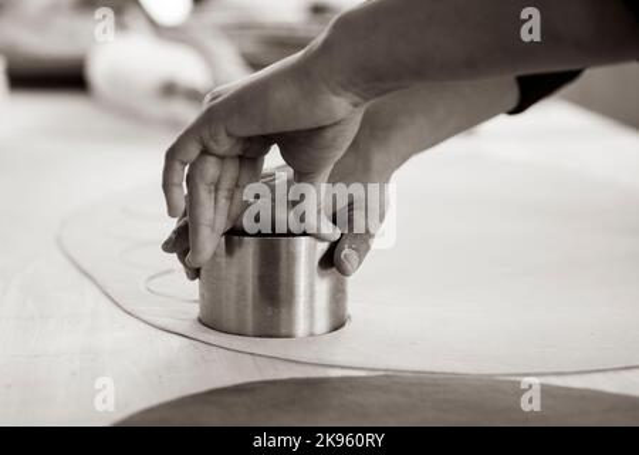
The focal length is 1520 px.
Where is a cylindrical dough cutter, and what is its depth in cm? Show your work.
Pixel: (273, 287)
Endpoints: (200, 283), (345, 290)
Apparent size = √((345 - 200)² + (290 - 283)²) = 145 px
Physical size ≈ 8.5 cm
Distance = focal length × physical size / apparent size = 1520 × 8.5 / 145 = 89.1 cm
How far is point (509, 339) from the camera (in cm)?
89.7
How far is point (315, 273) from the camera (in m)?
0.888
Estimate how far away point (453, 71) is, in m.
0.755
